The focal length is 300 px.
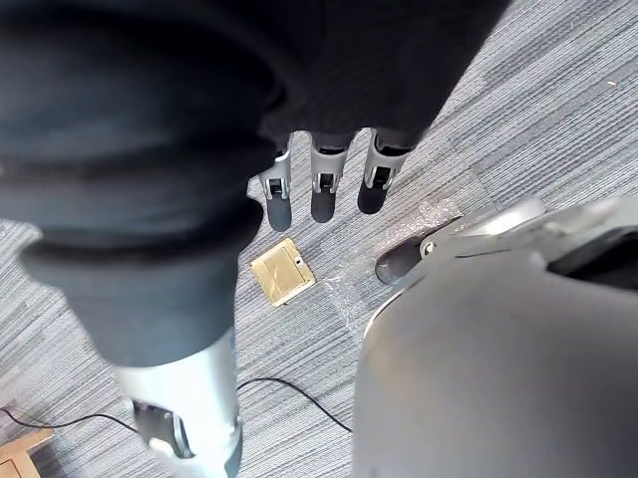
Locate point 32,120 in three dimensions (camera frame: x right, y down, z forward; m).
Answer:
(-0.031, -0.014, 0.033)

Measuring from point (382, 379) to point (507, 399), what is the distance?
0.154 feet

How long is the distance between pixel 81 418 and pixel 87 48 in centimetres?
101.6

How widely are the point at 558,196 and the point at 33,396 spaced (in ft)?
4.229

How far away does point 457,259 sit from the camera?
0.188 m

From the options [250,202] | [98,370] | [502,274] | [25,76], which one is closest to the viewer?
[25,76]

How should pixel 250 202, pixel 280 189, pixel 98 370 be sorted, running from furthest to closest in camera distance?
1. pixel 98 370
2. pixel 280 189
3. pixel 250 202

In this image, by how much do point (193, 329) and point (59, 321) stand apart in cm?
93.2

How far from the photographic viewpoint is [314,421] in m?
0.624

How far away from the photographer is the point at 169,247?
0.164ft

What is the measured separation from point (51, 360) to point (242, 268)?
1.939 ft

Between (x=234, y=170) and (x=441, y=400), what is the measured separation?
8.4 cm

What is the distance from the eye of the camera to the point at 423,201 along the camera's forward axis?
21.75 inches

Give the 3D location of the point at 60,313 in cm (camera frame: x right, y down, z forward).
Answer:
(-62.8, 15.8, 74.6)

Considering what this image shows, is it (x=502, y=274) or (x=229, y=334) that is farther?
(x=502, y=274)

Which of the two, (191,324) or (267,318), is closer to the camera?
(191,324)

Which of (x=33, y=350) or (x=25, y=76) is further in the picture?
(x=33, y=350)

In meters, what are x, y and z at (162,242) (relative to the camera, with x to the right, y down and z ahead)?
(-0.024, -0.001, 0.049)

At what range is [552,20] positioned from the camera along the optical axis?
50.1 centimetres

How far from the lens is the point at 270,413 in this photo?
0.645 metres

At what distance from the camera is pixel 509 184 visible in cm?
52.4

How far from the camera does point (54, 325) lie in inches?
29.63

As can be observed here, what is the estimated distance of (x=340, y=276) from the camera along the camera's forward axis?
59.3 centimetres
